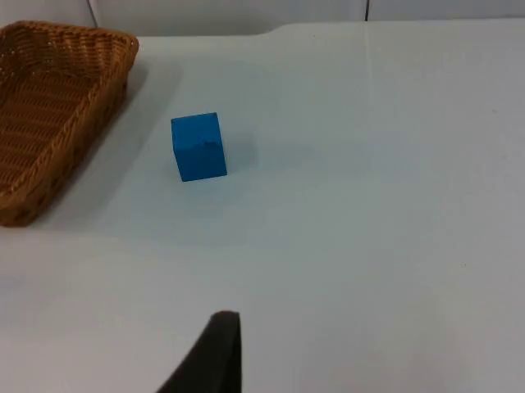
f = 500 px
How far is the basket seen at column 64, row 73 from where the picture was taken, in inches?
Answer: 25.9 in
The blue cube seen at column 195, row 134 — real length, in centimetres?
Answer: 6.6 cm
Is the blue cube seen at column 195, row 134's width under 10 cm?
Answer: yes
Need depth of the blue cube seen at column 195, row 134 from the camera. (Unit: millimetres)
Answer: 510 mm
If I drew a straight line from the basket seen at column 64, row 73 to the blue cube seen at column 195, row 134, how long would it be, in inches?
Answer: 10.3 in
